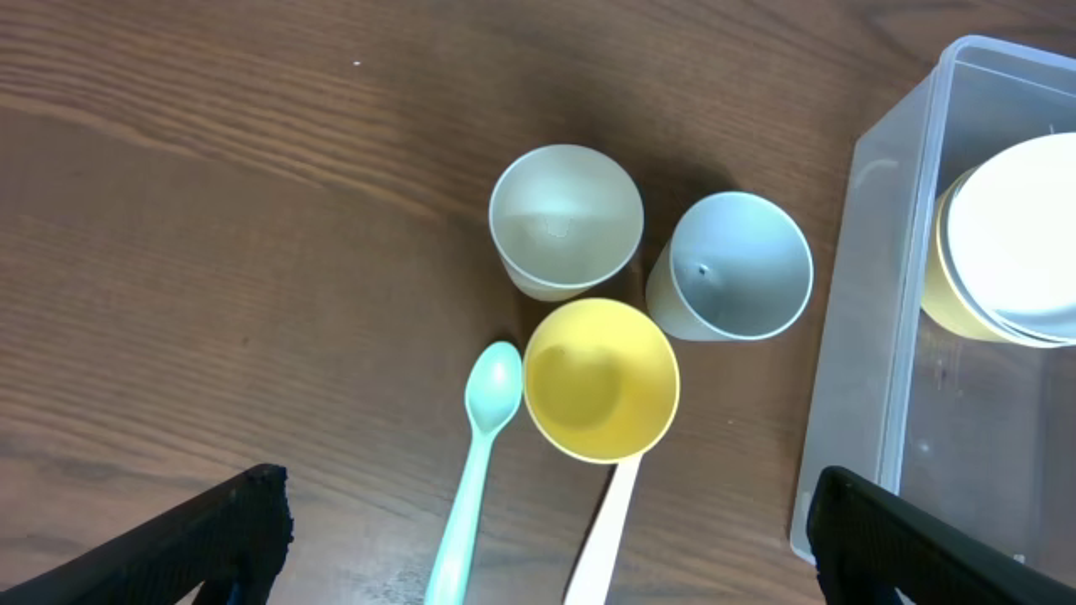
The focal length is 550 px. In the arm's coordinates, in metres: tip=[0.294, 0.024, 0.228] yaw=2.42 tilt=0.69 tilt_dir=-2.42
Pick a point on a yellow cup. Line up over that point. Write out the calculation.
Yellow cup: at (601, 382)
Where the gripper would land: (494, 450)
Error right in the picture ≈ 0.064 m
Error up in the picture ≈ 0.041 m
Picture right, in the arm's axes = (cos(yaw), sin(yaw)) = (cos(2.42), sin(2.42)) = (-0.751, 0.661)
Picture up, in the arm's axes = (-sin(yaw), cos(yaw)) = (-0.661, -0.751)
Move = error right × picture right + error up × picture up = 0.064 × (-0.751, 0.661) + 0.041 × (-0.661, -0.751) = (-0.075, 0.012) m
Target = tip + move = (0.294, 0.024) + (-0.075, 0.012) = (0.219, 0.036) m
Distance to move = √((-0.075)² + 0.012²) = 0.076 m
Lined up before moving (within 0.02 m)? 0.076 ≥ 0.02, so no
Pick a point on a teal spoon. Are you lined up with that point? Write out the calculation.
Teal spoon: at (479, 454)
Where the gripper would land: (494, 450)
Error right in the picture ≈ -0.009 m
Error up in the picture ≈ -0.002 m
Picture right, in the arm's axes = (cos(yaw), sin(yaw)) = (cos(2.42), sin(2.42)) = (-0.751, 0.661)
Picture up, in the arm's axes = (-sin(yaw), cos(yaw)) = (-0.661, -0.751)
Move = error right × picture right + error up × picture up = -0.009 × (-0.751, 0.661) + (-0.002) × (-0.661, -0.751) = (0.008, -0.004) m
Target = tip + move = (0.294, 0.024) + (0.008, -0.004) = (0.302, 0.020) m
Distance to move = √(0.008² + (-0.004)²) = 0.009 m
Lined up (within 0.02 m)? 0.009 < 0.02, so yes
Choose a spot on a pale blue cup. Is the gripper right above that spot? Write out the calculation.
Pale blue cup: at (732, 266)
Where the gripper would land: (494, 450)
Error right in the picture ≈ 0.144 m
Error up in the picture ≈ 0.112 m
Picture right, in the arm's axes = (cos(yaw), sin(yaw)) = (cos(2.42), sin(2.42)) = (-0.751, 0.661)
Picture up, in the arm's axes = (-sin(yaw), cos(yaw)) = (-0.661, -0.751)
Move = error right × picture right + error up × picture up = 0.144 × (-0.751, 0.661) + 0.112 × (-0.661, -0.751) = (-0.182, 0.011) m
Target = tip + move = (0.294, 0.024) + (-0.182, 0.011) = (0.112, 0.035) m
Distance to move = √((-0.182)² + 0.011²) = 0.182 m
Lined up (within 0.02 m)? 0.182 ≥ 0.02, so no
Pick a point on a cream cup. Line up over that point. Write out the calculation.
Cream cup: at (567, 220)
Where the gripper would land: (494, 450)
Error right in the picture ≈ 0.040 m
Error up in the picture ≈ 0.138 m
Picture right, in the arm's axes = (cos(yaw), sin(yaw)) = (cos(2.42), sin(2.42)) = (-0.751, 0.661)
Picture up, in the arm's axes = (-sin(yaw), cos(yaw)) = (-0.661, -0.751)
Move = error right × picture right + error up × picture up = 0.040 × (-0.751, 0.661) + 0.138 × (-0.661, -0.751) = (-0.121, -0.077) m
Target = tip + move = (0.294, 0.024) + (-0.121, -0.077) = (0.173, -0.053) m
Distance to move = √((-0.121)² + (-0.077)²) = 0.143 m
Lined up before moving (within 0.02 m)? 0.143 ≥ 0.02, so no
